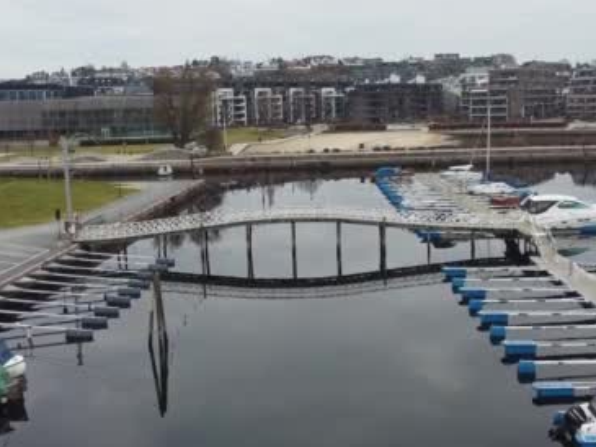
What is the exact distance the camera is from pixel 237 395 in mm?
31537

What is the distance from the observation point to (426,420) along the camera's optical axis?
28606 millimetres

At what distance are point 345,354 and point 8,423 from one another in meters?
13.8

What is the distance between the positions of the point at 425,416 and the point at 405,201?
4423cm

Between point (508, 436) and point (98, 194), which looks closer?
point (508, 436)

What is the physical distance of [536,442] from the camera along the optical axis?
26423 mm

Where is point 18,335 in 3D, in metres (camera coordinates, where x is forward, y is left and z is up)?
(38.59, 12.90, -5.17)

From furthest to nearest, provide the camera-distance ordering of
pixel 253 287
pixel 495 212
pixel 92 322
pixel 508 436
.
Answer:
pixel 495 212, pixel 253 287, pixel 92 322, pixel 508 436

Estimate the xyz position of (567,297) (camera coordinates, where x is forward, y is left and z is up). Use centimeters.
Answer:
(4064, -1356, -374)

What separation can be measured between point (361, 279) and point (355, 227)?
60.6 ft

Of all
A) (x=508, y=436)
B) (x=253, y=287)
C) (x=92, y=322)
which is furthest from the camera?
(x=253, y=287)

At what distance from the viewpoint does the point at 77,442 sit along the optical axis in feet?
91.7

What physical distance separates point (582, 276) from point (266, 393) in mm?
19851

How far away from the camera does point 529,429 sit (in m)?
27.4

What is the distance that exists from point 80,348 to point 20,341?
2.95m

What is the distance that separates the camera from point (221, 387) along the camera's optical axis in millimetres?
32476

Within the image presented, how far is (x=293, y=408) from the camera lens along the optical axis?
98.7 feet

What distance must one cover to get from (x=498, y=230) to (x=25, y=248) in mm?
29291

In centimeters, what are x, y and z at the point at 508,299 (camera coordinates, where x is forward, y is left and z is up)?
(4103, -1067, -385)

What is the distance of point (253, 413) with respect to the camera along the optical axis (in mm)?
29786

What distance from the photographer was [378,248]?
188 feet

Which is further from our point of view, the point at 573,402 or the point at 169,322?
the point at 169,322
